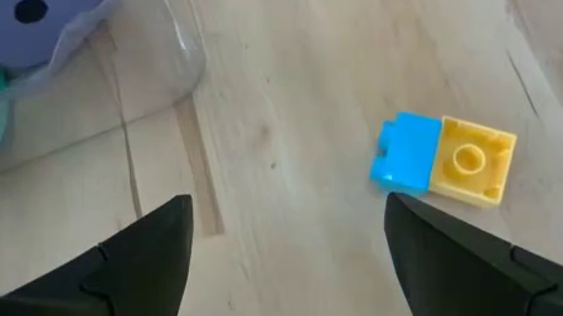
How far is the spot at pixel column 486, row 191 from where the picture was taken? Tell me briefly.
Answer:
Approximately 181 mm.
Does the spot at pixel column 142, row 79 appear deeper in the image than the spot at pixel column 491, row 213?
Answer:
Yes.
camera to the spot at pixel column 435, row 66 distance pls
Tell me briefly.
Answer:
Close to 217 mm.
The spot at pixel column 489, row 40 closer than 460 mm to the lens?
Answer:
Yes.
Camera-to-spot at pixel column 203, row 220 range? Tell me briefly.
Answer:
216 mm from the camera.
